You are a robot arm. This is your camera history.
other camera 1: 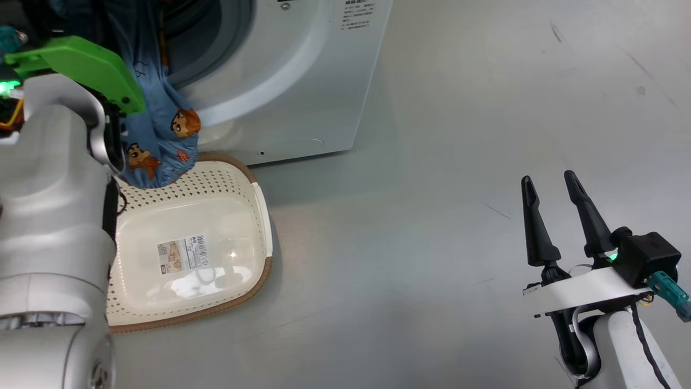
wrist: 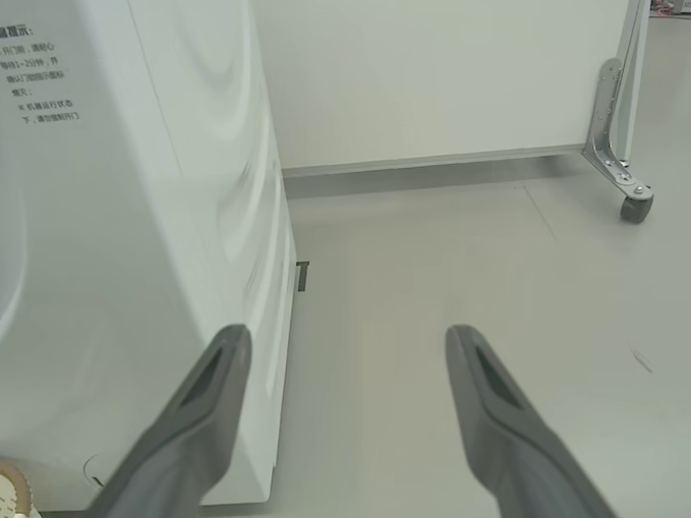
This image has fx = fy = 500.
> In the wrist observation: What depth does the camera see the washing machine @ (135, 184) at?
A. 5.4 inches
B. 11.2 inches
B. 11.2 inches
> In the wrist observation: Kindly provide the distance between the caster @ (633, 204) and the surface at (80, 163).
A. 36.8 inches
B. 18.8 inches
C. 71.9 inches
A. 36.8 inches
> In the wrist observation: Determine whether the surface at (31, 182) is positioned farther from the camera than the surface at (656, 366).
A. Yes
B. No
B. No
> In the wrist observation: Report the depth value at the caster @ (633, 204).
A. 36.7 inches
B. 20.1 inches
A. 36.7 inches
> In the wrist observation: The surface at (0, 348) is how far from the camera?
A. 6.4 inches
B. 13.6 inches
B. 13.6 inches
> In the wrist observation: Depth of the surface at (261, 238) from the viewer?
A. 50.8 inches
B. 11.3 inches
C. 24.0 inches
C. 24.0 inches
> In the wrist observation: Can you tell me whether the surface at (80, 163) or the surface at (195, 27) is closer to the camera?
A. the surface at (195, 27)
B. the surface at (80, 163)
B. the surface at (80, 163)
